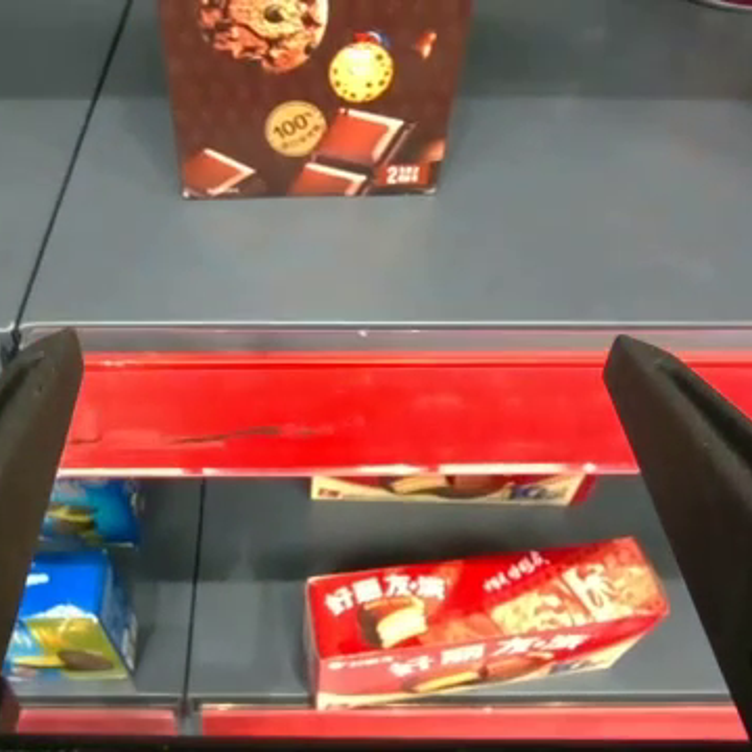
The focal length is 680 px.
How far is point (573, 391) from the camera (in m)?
0.212
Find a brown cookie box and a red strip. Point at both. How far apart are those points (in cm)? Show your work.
Brown cookie box: at (314, 95), depth ≈ 21.9 cm
Red strip: at (324, 408), depth ≈ 21.3 cm
Difference in the image plane ≈ 10.1 cm
Depth difference = 21.9 − 21.3 = 0.6 cm
Straight-line distance = √(difference in the image plane² + depth difference²) = √(10.1² + 0.6²) = 10.1 cm
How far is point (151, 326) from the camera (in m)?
0.207
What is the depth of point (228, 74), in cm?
21.3
